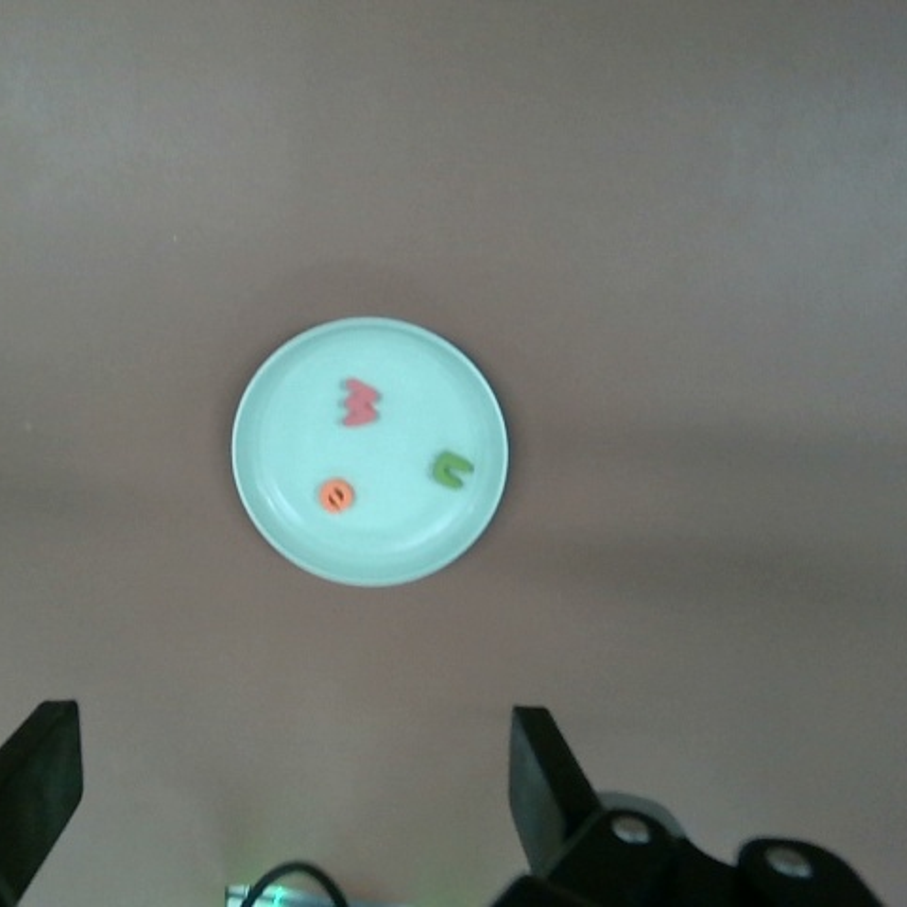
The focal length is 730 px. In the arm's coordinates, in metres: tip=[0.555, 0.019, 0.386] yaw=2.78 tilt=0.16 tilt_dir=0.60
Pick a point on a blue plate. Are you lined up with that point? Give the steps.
Blue plate: pixel (369, 433)
Going straight down, the gripper lands at: (379, 408)
Gap right in the image ~ -0.008 m
Gap up in the image ~ -0.019 m
Image right, in the arm's axes = (cos(yaw), sin(yaw)) = (cos(2.78), sin(2.78)) = (-0.935, 0.354)
Image up, in the arm's axes = (-sin(yaw), cos(yaw)) = (-0.354, -0.935)
Move = gap right * image right + gap up * image up = -0.008 * (-0.935, 0.354) + (-0.019) * (-0.354, -0.935) = (0.014, 0.015) m
Target = tip + move = (0.555, 0.019) + (0.014, 0.015) = (0.569, 0.034) m
Distance to move = sqrt(0.014**2 + 0.015**2) = 0.021 m
Lined up (within 0.02 m)? 0.021 >= 0.02, so no
